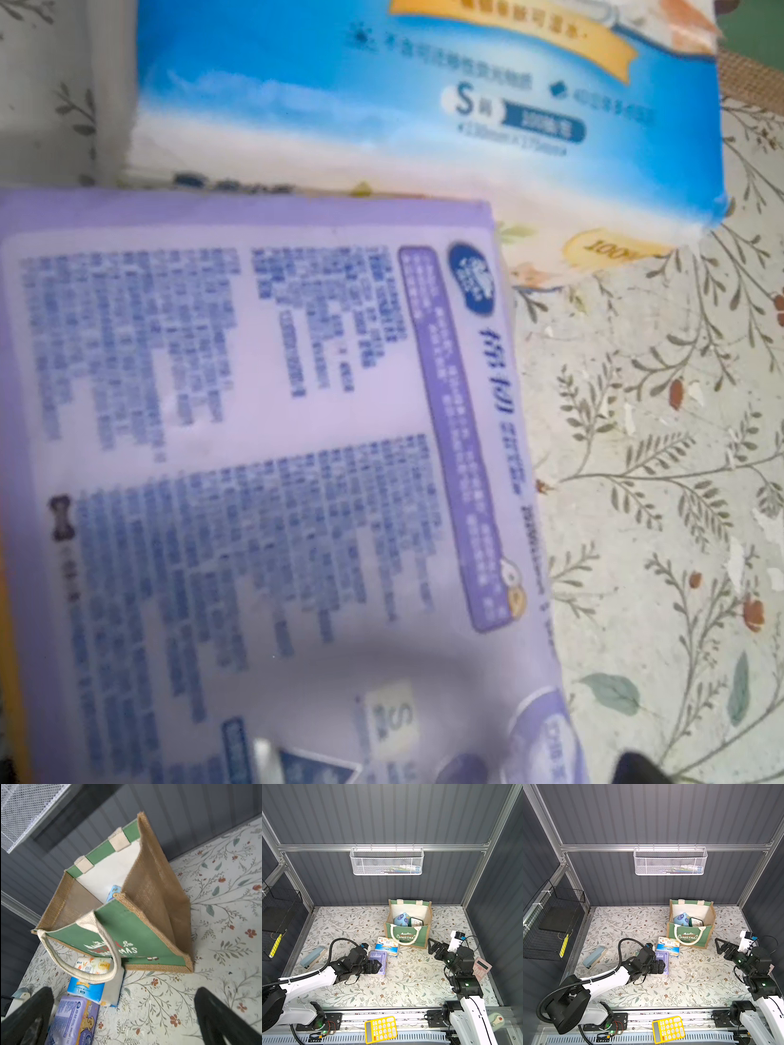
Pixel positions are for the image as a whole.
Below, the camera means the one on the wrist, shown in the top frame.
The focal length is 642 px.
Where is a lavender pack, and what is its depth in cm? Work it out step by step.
Position in the image: (255, 489)
Edges: (1, 636), (539, 547)
Size in pixels = √((539 − 1)² + (636 − 547)²) = 545 px
Real size ≈ 8.6 cm
Depth = focal length × real size ÷ size in pixels = 642 × 8.6 ÷ 545 = 10.1 cm
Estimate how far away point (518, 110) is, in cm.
11.7
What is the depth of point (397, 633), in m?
0.101
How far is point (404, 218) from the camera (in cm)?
11.4
